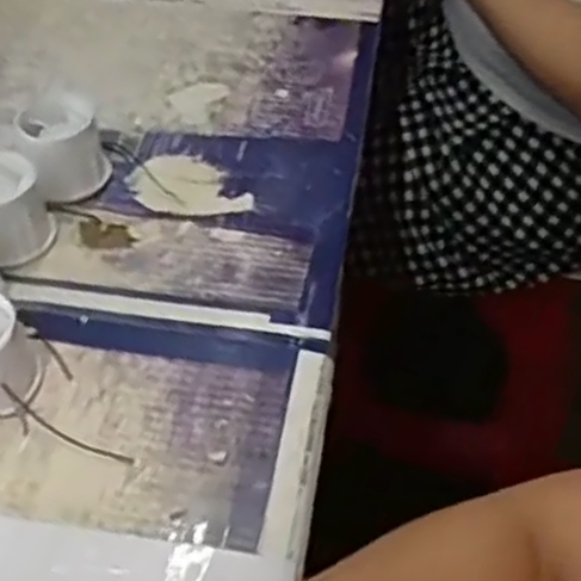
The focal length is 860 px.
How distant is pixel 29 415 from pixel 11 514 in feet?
0.169

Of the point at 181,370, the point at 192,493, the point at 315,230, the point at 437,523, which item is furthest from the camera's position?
the point at 315,230

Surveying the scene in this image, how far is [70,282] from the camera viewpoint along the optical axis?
1.739 feet

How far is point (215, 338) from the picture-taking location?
1.650 ft

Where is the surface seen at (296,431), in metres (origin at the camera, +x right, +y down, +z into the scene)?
(0.003, 0.075, 0.466)

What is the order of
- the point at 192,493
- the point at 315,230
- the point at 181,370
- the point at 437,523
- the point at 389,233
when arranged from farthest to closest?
the point at 389,233 > the point at 315,230 > the point at 181,370 > the point at 192,493 > the point at 437,523

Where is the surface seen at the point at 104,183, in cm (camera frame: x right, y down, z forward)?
(-12.8, -7.4, 58.9)

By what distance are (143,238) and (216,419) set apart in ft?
0.476

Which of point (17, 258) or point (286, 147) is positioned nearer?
point (17, 258)

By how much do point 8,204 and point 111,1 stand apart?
309 millimetres

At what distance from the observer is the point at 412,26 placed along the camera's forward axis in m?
0.925

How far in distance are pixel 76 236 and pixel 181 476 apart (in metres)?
0.190

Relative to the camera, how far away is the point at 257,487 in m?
0.445

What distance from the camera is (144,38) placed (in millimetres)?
706

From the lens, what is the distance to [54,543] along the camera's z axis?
42.4 cm

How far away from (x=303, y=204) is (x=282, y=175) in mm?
31

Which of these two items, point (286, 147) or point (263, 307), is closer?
point (263, 307)

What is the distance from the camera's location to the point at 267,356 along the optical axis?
0.497 m

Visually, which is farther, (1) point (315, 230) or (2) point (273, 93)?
(2) point (273, 93)

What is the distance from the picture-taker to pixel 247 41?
70.0 cm

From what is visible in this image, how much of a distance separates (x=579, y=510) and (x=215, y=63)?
0.456 meters

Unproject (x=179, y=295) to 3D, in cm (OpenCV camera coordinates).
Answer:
(-6.8, 0.3, 52.4)

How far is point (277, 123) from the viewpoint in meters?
0.635
